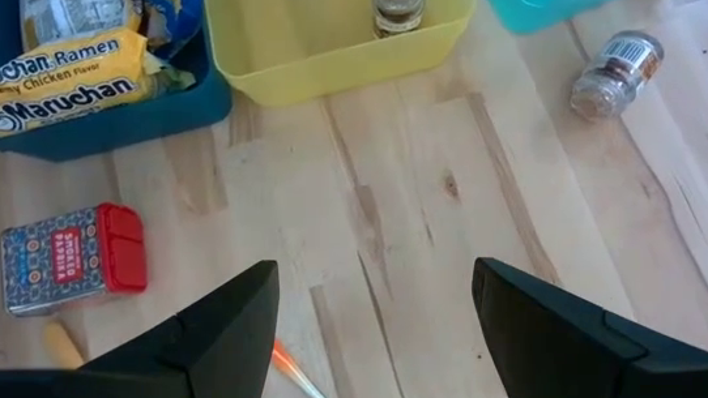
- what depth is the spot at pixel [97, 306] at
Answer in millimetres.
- about 325 millimetres
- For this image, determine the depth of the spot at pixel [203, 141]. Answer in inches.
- about 13.9 inches
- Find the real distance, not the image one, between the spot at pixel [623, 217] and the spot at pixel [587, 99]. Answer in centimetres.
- about 9.1 centimetres
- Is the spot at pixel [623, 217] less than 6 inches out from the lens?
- nope
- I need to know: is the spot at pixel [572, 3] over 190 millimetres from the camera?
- yep
